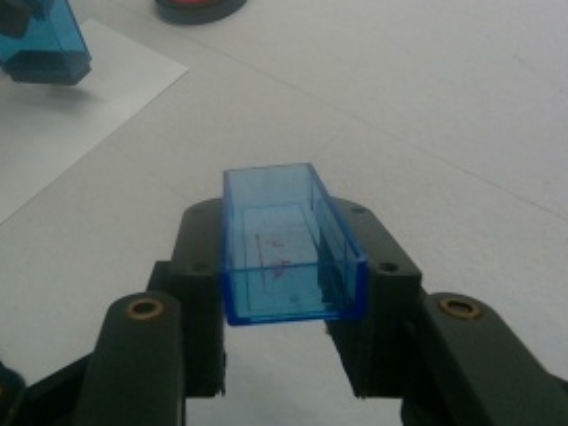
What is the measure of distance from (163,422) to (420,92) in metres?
0.235

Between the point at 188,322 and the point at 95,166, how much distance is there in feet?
0.612

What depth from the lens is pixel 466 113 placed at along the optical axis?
0.239m

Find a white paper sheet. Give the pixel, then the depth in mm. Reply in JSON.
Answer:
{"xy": [40, 128], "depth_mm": 254}

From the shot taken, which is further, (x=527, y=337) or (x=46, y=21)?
(x=46, y=21)

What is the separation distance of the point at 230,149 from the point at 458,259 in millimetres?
119

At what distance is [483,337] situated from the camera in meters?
0.067

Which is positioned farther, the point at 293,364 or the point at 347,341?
the point at 293,364

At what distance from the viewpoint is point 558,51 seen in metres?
0.259

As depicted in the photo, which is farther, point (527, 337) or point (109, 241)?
point (109, 241)

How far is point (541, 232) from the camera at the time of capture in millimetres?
200

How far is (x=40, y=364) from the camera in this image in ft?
0.582

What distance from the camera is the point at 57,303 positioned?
0.192 meters

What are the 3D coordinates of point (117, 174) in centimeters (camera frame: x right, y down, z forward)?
(-8.8, -2.0, 23.1)

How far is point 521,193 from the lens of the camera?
21.1 centimetres

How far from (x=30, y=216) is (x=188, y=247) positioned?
0.176 metres

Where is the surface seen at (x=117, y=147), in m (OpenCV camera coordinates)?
(-0.092, -0.036, 0.242)

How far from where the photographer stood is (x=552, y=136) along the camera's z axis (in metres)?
0.227
